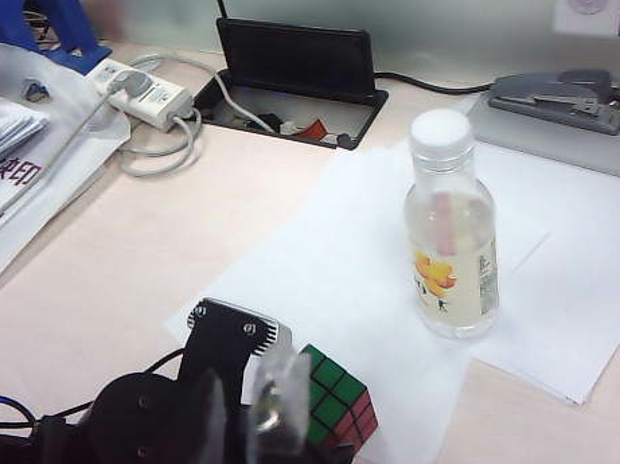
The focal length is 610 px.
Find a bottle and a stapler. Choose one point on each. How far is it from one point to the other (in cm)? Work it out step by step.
Bottle: at (449, 205), depth ≈ 41.0 cm
Stapler: at (574, 97), depth ≈ 62.9 cm
Offset in the image plane ≈ 20.3 cm
Depth offset = 62.9 - 41.0 = 21.9 cm
Straight-line distance = √(offset in the image plane² + depth offset²) = √(20.3² + 21.9²) = 29.9 cm
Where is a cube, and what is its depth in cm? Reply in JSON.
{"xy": [342, 408], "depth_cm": 41.6}
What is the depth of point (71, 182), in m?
0.73
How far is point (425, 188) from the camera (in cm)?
41.2
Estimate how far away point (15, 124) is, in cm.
77.1
